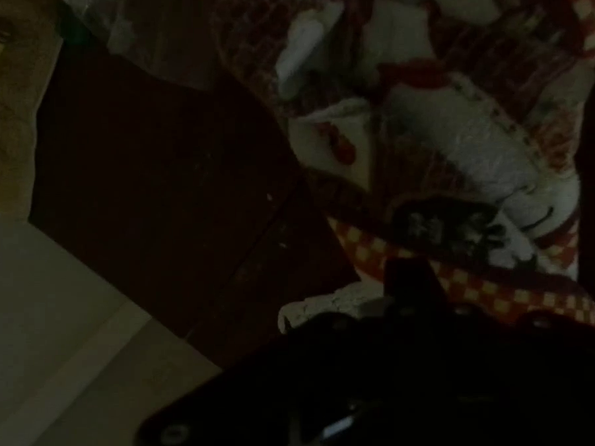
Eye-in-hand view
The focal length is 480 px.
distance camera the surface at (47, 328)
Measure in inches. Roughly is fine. 65 inches
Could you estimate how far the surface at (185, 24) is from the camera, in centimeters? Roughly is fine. 27 centimeters
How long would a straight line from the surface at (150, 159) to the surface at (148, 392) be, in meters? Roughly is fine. 1.47 meters
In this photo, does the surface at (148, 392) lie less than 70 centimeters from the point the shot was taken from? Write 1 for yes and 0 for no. 0
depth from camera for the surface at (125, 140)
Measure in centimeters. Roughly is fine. 36 centimeters
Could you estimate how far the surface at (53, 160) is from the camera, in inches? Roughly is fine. 16 inches
